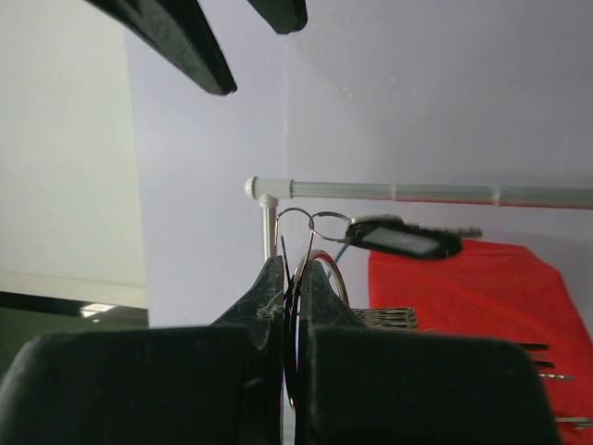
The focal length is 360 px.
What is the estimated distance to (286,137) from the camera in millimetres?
727

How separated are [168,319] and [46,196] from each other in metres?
0.480

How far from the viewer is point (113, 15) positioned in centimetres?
12.4

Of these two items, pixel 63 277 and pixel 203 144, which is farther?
pixel 63 277

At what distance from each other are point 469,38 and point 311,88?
0.284 metres

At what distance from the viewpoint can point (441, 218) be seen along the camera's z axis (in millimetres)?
686

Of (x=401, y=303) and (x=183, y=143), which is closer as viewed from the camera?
(x=401, y=303)

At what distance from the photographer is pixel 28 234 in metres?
1.024

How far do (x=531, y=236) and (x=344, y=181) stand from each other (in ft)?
1.168

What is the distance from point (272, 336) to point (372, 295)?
1.585 feet

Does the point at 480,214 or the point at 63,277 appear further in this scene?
the point at 63,277

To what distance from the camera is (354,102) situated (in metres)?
0.682

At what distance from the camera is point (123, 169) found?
894mm

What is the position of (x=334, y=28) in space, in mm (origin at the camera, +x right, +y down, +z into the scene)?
(68, -359, 661)

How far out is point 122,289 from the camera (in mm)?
995

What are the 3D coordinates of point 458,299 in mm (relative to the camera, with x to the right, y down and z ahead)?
(216, 102, 484)

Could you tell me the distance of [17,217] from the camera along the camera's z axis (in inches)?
40.03

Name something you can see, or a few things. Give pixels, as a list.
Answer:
- keyring (310, 243)
